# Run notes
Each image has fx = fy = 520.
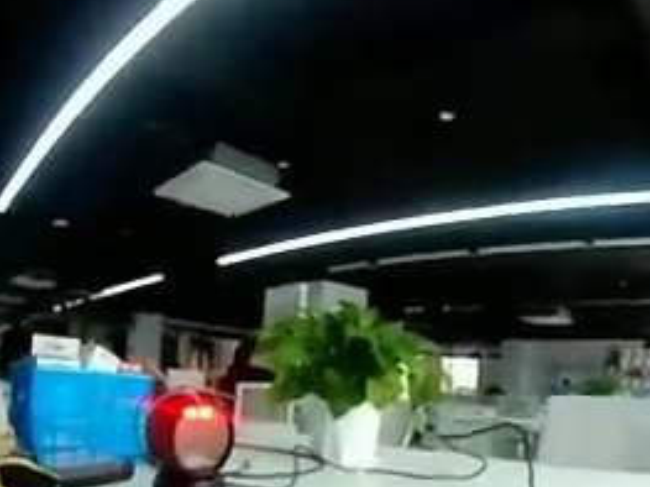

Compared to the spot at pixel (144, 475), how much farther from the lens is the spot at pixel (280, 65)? About 2.52 m further away.
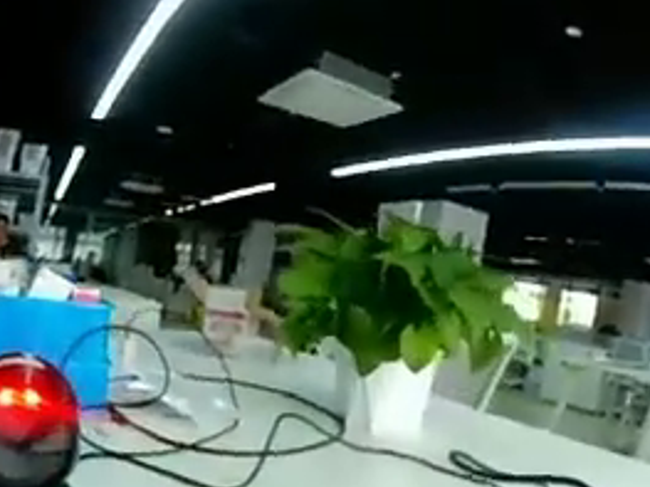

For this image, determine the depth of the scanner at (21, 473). Somewhere near 0.26 m.
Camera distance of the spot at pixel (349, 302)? Estimated at 0.68 m.
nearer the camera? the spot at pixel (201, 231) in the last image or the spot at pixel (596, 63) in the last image Looks like the spot at pixel (596, 63) in the last image.
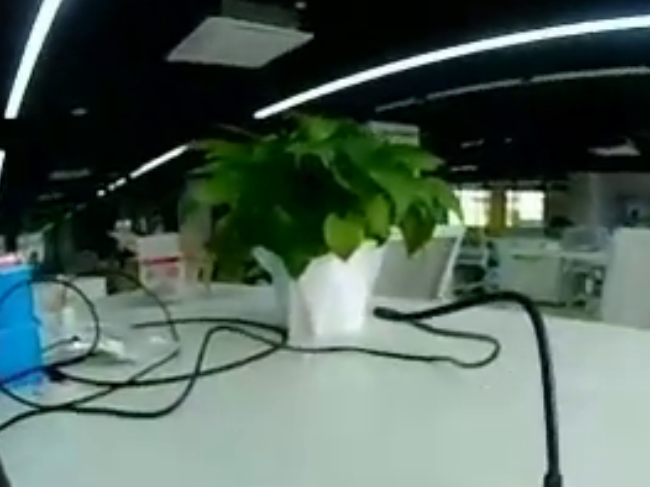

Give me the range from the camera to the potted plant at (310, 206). 0.65 m, roughly.
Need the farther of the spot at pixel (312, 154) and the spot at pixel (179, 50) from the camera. The spot at pixel (179, 50) is further.
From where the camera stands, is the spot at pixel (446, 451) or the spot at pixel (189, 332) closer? The spot at pixel (446, 451), by the look of it.
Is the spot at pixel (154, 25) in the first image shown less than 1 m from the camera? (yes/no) No.
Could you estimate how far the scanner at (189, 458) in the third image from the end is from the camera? It's about 0.46 m away.
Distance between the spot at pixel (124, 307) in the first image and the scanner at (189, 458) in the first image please It's about 6.12 m.
